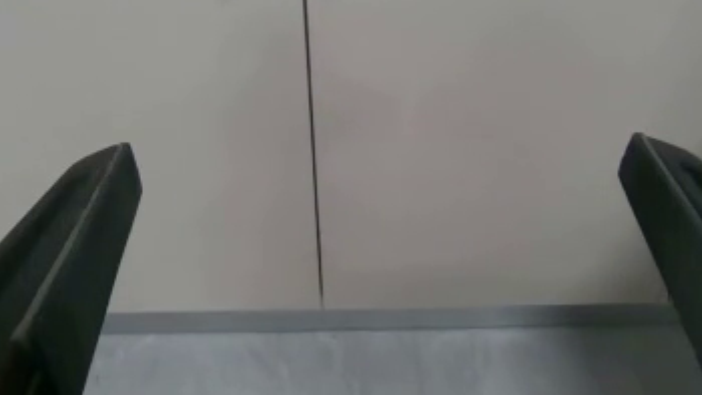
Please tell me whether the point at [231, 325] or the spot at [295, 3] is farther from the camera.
The point at [231, 325].
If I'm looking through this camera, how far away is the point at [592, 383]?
0.882 m.
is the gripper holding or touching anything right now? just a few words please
nothing, it looks empty
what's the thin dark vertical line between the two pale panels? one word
gap
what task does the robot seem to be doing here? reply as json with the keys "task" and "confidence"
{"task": "unclear, maybe approaching the pale panels with an open gripper", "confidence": "low"}
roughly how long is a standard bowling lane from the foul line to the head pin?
it's about 60 feet, or a little over 18 meters.
